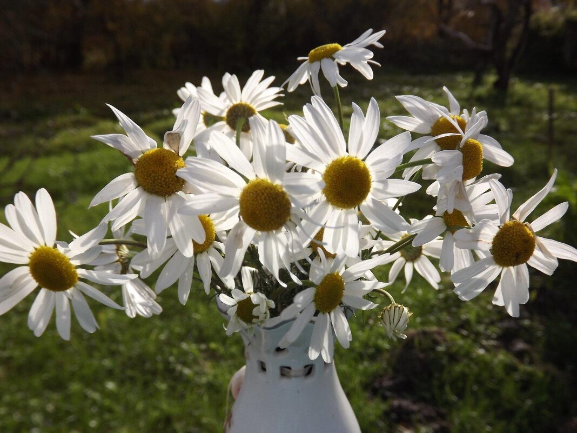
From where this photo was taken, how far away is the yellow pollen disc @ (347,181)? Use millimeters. It's 248 mm away.
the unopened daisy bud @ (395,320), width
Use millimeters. Probably around 10 mm.
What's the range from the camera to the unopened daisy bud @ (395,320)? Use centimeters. It's 27.4 cm away.
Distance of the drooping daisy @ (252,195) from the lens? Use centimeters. About 24.4 cm from the camera.
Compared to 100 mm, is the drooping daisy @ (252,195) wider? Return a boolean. false
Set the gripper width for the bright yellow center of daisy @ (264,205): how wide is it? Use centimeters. I'd estimate 1.8 cm.
